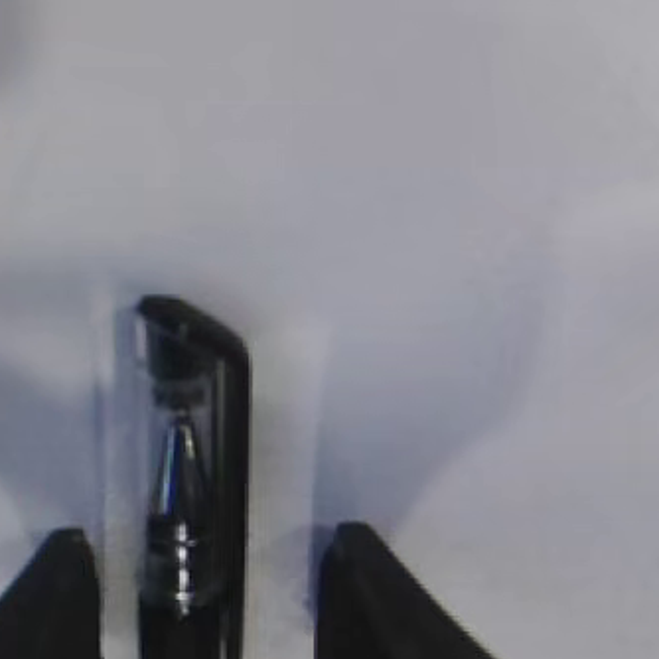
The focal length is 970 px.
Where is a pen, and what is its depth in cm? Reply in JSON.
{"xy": [196, 360], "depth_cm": 10.9}
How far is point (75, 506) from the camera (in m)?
0.12
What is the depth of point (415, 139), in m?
0.10
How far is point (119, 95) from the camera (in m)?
0.11
